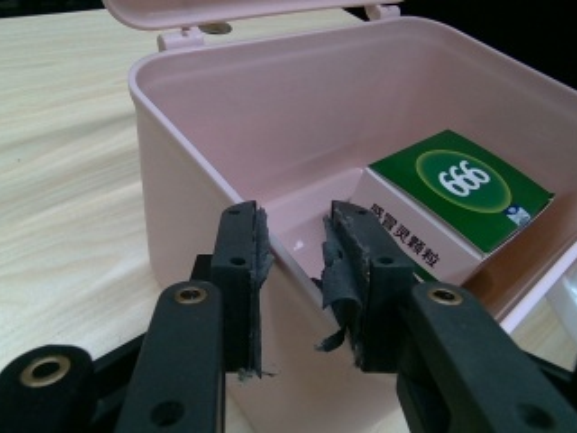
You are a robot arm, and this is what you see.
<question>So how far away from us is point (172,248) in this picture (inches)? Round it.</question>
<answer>7 in</answer>
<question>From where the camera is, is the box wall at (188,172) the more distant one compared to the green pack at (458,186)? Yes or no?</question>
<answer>no</answer>
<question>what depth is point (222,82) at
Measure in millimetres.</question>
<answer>195 mm</answer>
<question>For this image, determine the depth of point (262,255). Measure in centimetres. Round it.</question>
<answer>9 cm</answer>
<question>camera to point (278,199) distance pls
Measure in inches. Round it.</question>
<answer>11 in</answer>
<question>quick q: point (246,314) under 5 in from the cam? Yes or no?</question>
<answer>yes</answer>
